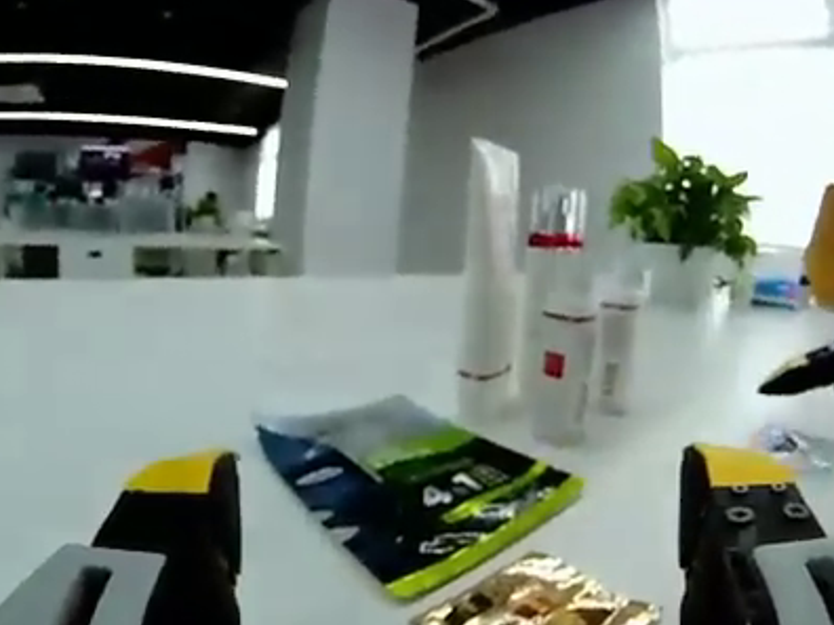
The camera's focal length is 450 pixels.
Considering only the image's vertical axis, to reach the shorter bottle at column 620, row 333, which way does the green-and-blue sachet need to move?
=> up
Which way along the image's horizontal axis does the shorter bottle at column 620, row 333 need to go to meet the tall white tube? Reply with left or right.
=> left
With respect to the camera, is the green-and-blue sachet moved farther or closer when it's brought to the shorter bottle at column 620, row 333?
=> farther
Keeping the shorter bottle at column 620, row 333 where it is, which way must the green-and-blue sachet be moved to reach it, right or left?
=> right
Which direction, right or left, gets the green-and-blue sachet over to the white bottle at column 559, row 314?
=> right
